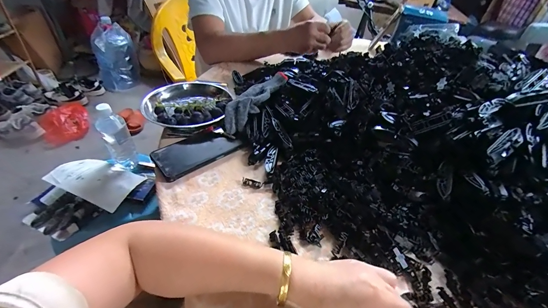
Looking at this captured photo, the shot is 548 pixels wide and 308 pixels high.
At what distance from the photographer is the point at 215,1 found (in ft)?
2.842

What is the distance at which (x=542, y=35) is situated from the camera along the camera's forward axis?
1.783m

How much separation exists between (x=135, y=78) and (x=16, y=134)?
0.920 m

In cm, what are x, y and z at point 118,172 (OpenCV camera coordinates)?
(-44.1, 5.1, 74.8)

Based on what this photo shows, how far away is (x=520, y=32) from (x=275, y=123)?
2.497 m

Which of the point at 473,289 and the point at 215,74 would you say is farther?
the point at 215,74

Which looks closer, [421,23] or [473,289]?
[473,289]

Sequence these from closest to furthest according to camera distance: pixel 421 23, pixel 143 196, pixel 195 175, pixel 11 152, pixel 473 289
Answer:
pixel 473 289
pixel 195 175
pixel 143 196
pixel 421 23
pixel 11 152

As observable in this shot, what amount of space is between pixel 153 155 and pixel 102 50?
77.28 inches

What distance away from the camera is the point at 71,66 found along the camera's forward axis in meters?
2.274

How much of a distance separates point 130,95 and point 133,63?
0.276 meters

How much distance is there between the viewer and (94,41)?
6.131 ft

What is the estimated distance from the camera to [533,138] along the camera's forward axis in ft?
1.283

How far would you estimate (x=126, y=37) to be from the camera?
2.066 metres

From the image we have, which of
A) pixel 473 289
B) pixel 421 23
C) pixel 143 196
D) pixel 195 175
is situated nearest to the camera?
pixel 473 289

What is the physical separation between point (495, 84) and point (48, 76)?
289.0 cm

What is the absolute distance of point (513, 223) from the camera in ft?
1.133

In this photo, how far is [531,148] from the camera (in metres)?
0.382

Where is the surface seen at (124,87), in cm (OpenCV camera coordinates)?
(-133.0, -59.2, 234.8)

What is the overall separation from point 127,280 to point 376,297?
0.835 feet

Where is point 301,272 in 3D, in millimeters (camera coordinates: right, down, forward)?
(29, 124, 277)

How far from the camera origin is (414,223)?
37.8 cm
